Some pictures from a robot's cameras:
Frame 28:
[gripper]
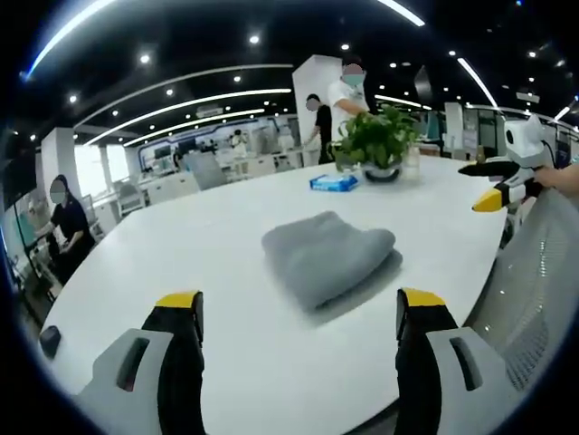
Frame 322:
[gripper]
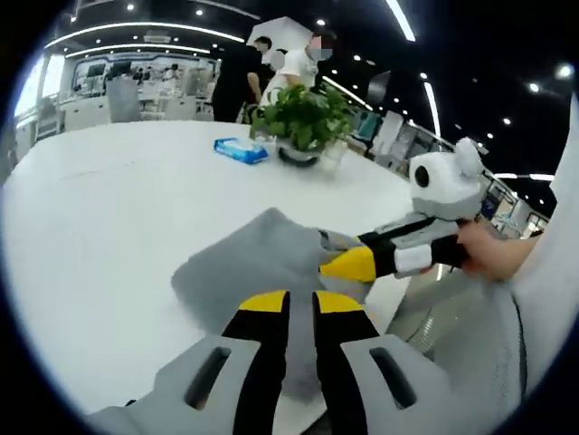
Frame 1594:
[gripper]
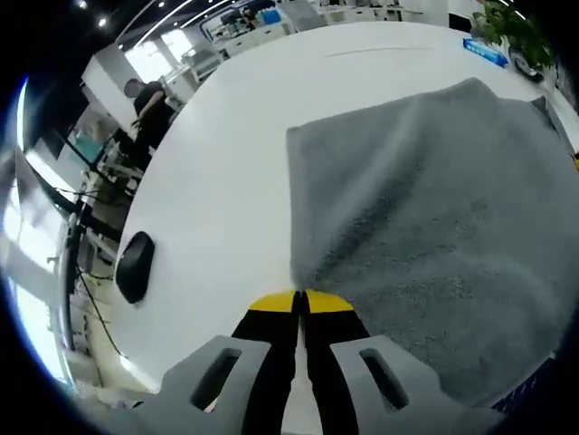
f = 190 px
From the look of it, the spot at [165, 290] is 17.3 centimetres from the camera.
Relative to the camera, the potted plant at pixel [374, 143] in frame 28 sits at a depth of 62.5 centimetres.
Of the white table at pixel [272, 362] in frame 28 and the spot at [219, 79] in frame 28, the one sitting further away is the spot at [219, 79] in frame 28.
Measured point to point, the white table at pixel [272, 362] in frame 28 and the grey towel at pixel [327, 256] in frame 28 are 16.4 centimetres apart.
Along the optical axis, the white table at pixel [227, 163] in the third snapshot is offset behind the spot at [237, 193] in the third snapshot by 3.4 centimetres.
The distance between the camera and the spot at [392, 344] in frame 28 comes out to 14.6 centimetres.
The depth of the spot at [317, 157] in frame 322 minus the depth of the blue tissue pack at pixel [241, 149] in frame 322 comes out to 10.0 centimetres.
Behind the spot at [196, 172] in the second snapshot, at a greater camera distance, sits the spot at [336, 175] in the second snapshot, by 34.5 centimetres.
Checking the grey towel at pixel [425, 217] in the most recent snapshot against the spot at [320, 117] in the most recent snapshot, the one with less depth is the grey towel at pixel [425, 217] in the most recent snapshot.
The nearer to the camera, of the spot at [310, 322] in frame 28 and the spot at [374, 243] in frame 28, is the spot at [310, 322] in frame 28.
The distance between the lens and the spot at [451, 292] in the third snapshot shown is 8.7 centimetres.
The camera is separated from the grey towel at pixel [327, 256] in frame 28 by 26.7 centimetres.
